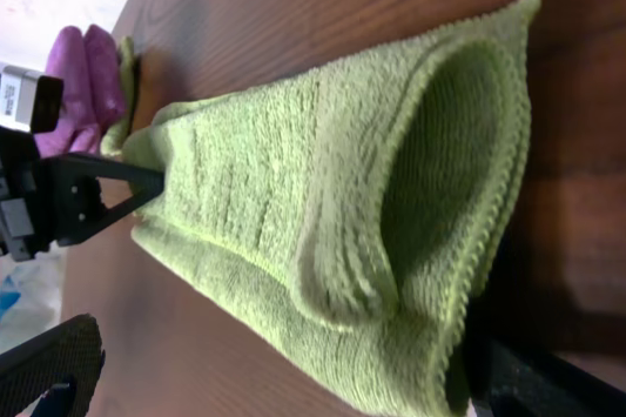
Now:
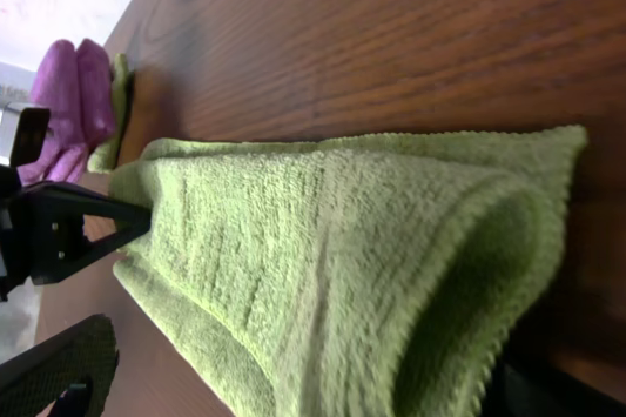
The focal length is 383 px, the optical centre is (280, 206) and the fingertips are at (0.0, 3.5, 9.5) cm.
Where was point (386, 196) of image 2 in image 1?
[368, 76]
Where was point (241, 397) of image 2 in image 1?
[253, 306]
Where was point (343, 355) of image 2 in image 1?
[339, 209]
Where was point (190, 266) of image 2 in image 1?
[204, 210]
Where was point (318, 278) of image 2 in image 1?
[318, 173]
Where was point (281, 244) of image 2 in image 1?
[285, 164]
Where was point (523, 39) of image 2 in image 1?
out of view
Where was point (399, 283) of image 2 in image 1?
[379, 134]
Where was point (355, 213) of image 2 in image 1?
[343, 101]
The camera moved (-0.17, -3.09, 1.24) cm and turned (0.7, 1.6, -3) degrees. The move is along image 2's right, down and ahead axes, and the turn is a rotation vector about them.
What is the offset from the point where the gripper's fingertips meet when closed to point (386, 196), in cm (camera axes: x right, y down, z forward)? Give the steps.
In image 1: (368, 76)
Lens distortion: small
Corrected for the turn = (368, 76) rotated by (-0.7, -1.6, 3) degrees = (363, 86)
Shift in y = 86 - 196 = -110 px
Pixels from centre = 86 - 206 = -120 px
Depth = (focal length × move down - pixels from centre × move ahead) / shift = (383 × (-3.09) - (-120) × 1.24) / (-110) = (-1183.47 - (-148.8)) / (-110) = -1034.67 / (-110) = 9.4 cm
Right of the camera = (x - centre x) × depth / focal length = (386 - 280) × 9.4 / 383 = 2.6 cm
Down from the camera = (y - centre y) × depth / focal length = (196 - 206) × 9.4 / 383 = -0.2 cm
From the fingertips = (right, down, depth) - fingertips = (2.6, -0.2, 9.4) - (0.0, 3.5, 9.5) = (2.6, -3.7, -0.1) cm
Would the fingertips close on that exact spot? no
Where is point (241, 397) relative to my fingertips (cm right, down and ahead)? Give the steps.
In image 1: (253, 306)
Lens distortion: small
Corrected for the turn = (253, 306) rotated by (-0.7, -1.6, 3) degrees = (237, 309)
Shift in y = 309 - 397 = -88 px
Pixels from centre = 309 - 206 = 103 px
Depth = (focal length × move down - pixels from centre × move ahead) / shift = (383 × (-3.09) - 103 × 1.24) / (-88) = (-1183.47 - 127.72) / (-88) = -1311.19 / (-88) = 14.9 cm
Right of the camera = (x - centre x) × depth / focal length = (241 - 280) × 14.9 / 383 = -1.5 cm
Down from the camera = (y - centre y) × depth / focal length = (397 - 206) × 14.9 / 383 = 7.4 cm
From the fingertips = (right, down, depth) - fingertips = (-1.5, 7.4, 14.9) - (0.0, 3.5, 9.5) = (-1.5, 3.9, 5.4) cm
Would the fingertips close on that exact spot? no
